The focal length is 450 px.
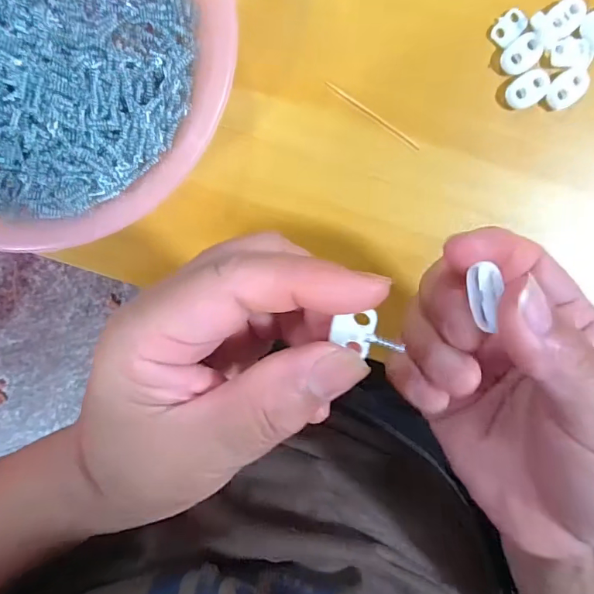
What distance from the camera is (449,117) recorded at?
0.23 meters

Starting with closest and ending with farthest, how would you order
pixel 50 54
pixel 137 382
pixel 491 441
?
pixel 137 382
pixel 491 441
pixel 50 54

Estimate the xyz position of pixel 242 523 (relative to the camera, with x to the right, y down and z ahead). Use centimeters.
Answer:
(-2.8, 11.5, 23.5)

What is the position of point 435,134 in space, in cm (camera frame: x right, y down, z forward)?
(7.2, -8.4, 22.6)

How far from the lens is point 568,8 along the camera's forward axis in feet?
0.69

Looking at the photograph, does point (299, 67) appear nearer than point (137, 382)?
No

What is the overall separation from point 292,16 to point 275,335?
169mm

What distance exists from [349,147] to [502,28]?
0.10 metres

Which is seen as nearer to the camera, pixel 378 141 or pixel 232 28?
pixel 232 28

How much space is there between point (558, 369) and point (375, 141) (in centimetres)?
14.6

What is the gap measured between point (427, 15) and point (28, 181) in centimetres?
21.3

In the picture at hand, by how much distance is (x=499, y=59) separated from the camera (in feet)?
0.72

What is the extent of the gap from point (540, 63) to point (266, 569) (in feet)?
0.93

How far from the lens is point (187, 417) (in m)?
0.13

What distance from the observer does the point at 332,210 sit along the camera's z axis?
0.23m

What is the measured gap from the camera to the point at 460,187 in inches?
8.88

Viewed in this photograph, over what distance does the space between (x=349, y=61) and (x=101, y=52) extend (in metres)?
0.12

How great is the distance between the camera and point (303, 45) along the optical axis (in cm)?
22.3

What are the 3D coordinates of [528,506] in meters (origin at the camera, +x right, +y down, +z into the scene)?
(0.083, 0.075, 0.162)

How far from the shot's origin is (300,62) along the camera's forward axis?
22.4cm

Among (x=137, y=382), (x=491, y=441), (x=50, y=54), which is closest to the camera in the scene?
(x=137, y=382)

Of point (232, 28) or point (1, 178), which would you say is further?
point (1, 178)

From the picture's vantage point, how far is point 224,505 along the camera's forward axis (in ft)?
0.78
